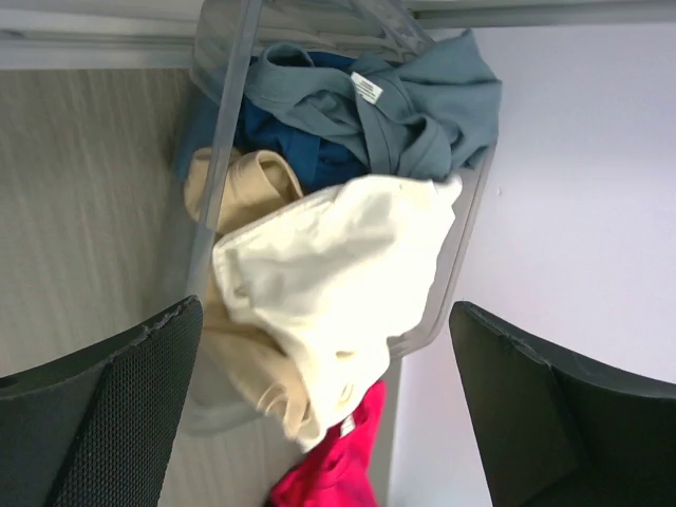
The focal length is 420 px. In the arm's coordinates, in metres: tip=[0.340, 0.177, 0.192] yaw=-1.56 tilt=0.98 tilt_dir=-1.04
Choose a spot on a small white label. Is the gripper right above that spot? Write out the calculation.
Small white label: at (370, 90)
Spot straight below the gripper: (92, 204)
Error right in the image ~ 0.180 m
Error up in the image ~ 0.058 m
Image right, in the arm's axes = (cos(yaw), sin(yaw)) = (cos(-1.56), sin(-1.56)) = (0.011, -1.000)
Image up, in the arm's axes = (-sin(yaw), cos(yaw)) = (1.000, 0.011)
Move = error right * image right + error up * image up = 0.180 * (0.011, -1.000) + 0.058 * (1.000, 0.011) = (0.060, -0.179) m
Goal = tip + move = (0.340, 0.177) + (0.060, -0.179) = (0.400, -0.002) m
Distance to move = sqrt(0.060**2 + (-0.179)**2) = 0.189 m
Lined up (within 0.02 m)? 0.189 >= 0.02, so no
